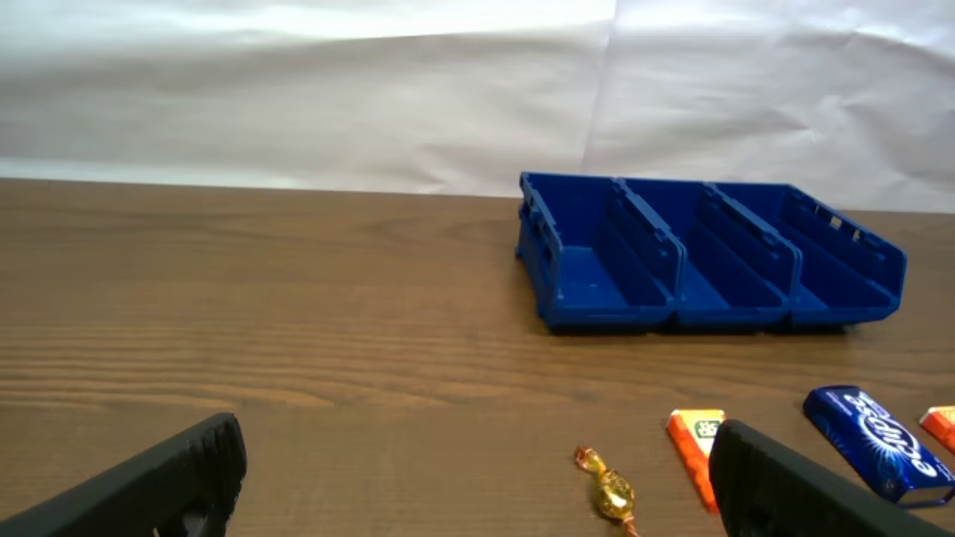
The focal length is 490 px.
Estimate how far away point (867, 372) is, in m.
0.38
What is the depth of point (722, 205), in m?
0.45
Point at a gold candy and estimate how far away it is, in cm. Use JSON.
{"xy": [612, 487], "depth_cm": 26.7}
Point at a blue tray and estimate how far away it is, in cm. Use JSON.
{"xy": [684, 254], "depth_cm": 36.4}
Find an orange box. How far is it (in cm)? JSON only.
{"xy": [694, 424], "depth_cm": 30.5}
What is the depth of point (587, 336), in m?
0.39
